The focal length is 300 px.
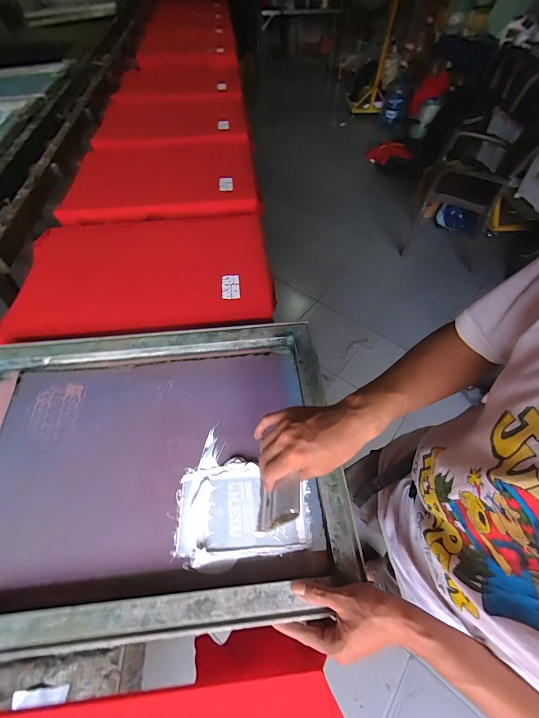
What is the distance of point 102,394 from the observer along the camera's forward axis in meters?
0.57

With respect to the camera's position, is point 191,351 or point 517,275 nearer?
point 517,275

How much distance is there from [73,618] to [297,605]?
0.28 meters

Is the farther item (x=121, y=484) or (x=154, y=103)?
(x=154, y=103)

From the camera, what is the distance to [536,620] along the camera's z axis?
0.715 feet

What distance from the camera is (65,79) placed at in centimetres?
123.9

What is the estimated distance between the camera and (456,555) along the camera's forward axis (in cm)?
31.2

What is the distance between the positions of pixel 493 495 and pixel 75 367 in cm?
68.8

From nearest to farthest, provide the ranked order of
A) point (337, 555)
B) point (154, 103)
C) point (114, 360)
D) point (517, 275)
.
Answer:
1. point (517, 275)
2. point (337, 555)
3. point (114, 360)
4. point (154, 103)

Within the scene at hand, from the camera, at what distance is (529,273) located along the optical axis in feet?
0.96

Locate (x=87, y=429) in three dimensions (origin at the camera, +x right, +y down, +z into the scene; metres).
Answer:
(-0.329, 0.127, 0.535)

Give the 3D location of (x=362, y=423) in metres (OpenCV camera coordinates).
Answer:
(0.107, 0.074, 0.342)

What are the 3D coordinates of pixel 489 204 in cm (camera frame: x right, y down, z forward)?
(127.7, -89.6, 172.3)

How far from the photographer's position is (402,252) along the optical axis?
2.35 meters

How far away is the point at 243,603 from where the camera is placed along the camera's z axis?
37.9 cm

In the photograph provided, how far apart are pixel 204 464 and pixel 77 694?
757 mm

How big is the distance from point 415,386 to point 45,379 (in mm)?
660

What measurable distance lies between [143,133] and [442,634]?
6.303 feet

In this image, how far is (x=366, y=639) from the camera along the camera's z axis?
1.103ft

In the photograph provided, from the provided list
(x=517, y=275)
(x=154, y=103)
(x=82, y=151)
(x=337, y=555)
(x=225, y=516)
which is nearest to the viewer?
(x=517, y=275)

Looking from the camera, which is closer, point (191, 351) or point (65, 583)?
point (65, 583)

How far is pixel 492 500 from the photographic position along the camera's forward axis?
250 millimetres

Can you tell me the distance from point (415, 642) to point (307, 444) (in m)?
0.25
